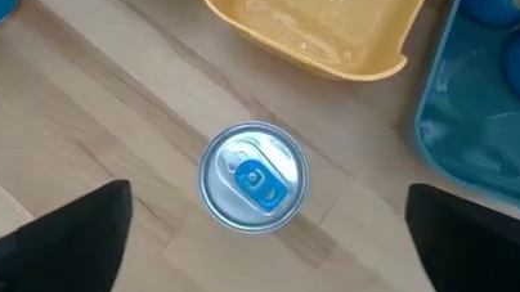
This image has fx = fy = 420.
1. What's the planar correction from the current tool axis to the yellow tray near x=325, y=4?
right: 63 millimetres, up: 28 millimetres
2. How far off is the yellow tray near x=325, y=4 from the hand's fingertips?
253 millimetres
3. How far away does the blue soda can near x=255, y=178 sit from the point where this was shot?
190 millimetres
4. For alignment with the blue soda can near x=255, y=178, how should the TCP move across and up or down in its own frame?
right: 1 millimetre, down: 34 millimetres
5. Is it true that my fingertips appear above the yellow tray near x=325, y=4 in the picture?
no
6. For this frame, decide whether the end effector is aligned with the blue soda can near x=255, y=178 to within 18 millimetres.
no
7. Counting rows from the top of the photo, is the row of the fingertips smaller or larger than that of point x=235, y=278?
smaller
